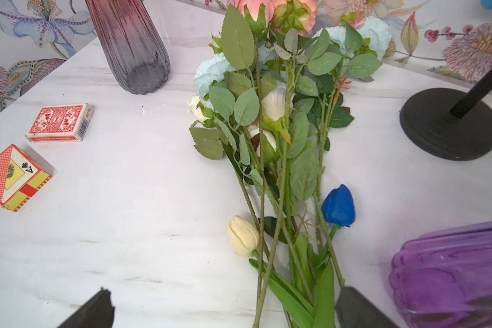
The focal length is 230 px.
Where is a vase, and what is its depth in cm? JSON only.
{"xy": [132, 45], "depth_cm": 35.7}
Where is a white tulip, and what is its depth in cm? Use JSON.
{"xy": [193, 100], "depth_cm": 35.0}
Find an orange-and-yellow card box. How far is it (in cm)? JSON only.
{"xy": [12, 177], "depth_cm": 34.2}
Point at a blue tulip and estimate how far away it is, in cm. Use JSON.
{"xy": [338, 209], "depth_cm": 25.3}
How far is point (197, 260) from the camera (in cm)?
27.7
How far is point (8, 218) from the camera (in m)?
0.333
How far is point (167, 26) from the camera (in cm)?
52.0
